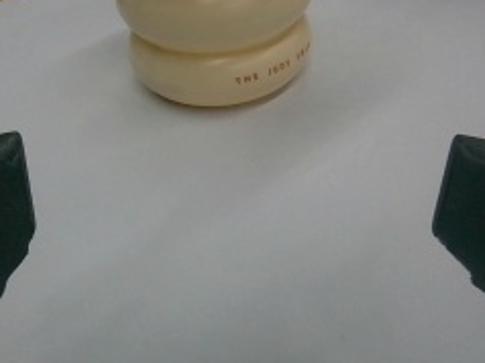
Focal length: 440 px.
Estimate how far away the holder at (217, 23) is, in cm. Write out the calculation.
Real size ≈ 9.0 cm
Edges: (123, 17), (306, 17)
Apparent size = 306 - 123 = 183 px
Distance from the camera = focal length × real size / apparent size = 440 × 9.0 / 183 = 21.6 cm
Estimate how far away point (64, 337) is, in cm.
15.2
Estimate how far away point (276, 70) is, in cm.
22.2
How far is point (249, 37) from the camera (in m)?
0.205
